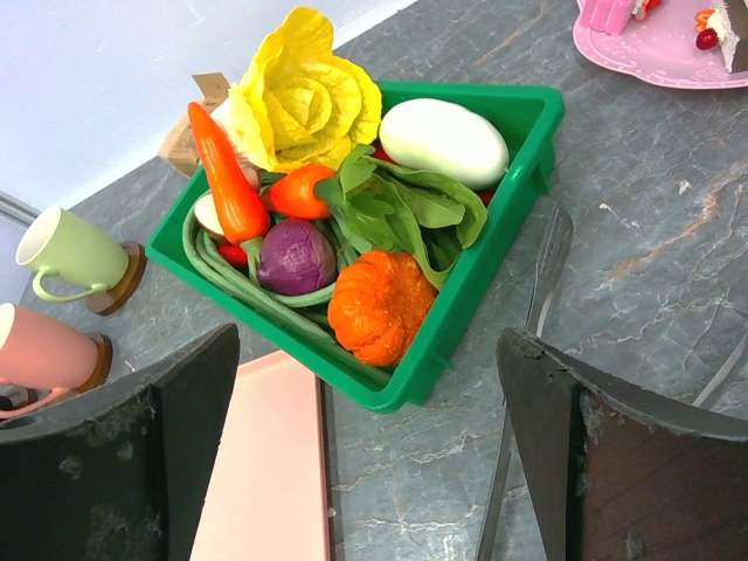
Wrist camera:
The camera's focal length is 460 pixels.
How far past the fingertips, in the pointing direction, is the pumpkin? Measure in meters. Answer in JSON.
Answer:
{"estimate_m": 0.096}
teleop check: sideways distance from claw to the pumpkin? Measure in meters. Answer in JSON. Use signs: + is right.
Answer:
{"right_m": 0.010}
